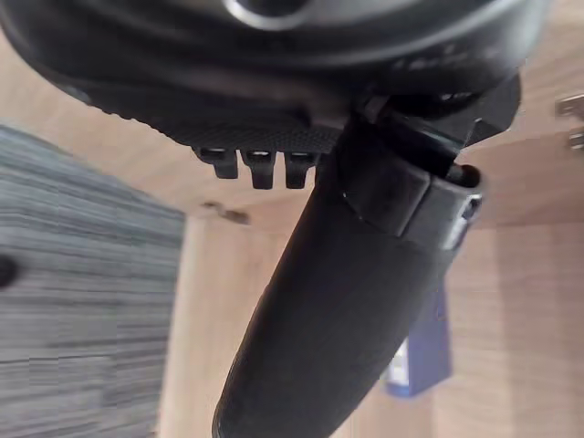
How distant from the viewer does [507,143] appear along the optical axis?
0.271 meters

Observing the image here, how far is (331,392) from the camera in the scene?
0.209 feet

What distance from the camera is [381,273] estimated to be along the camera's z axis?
0.052 metres

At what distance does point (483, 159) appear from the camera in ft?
1.001

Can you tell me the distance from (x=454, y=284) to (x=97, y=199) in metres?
0.774

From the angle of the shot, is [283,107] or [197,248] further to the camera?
[197,248]

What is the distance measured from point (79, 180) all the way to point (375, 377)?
26.60 inches

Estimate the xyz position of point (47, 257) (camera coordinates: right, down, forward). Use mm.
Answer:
(-465, 44, 495)

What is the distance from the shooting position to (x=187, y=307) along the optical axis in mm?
624

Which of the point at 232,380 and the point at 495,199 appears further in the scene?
the point at 495,199

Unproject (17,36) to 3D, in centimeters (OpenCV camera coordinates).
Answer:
(-4.3, -3.0, 3.9)

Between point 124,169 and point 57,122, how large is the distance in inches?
4.46

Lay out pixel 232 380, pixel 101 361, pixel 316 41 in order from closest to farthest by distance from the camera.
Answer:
pixel 316 41 → pixel 232 380 → pixel 101 361

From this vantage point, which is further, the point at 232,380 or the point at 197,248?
the point at 197,248

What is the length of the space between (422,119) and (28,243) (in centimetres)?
66.3

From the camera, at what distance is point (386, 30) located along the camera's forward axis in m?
0.037

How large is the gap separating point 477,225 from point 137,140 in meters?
0.589

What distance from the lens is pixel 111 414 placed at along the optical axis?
546 millimetres

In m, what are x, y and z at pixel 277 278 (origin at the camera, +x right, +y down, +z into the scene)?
(-0.006, 0.010, 0.063)

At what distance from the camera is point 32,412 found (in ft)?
1.499

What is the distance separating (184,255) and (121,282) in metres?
0.136

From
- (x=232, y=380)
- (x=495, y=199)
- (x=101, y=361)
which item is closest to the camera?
(x=232, y=380)

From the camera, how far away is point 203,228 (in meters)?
0.661
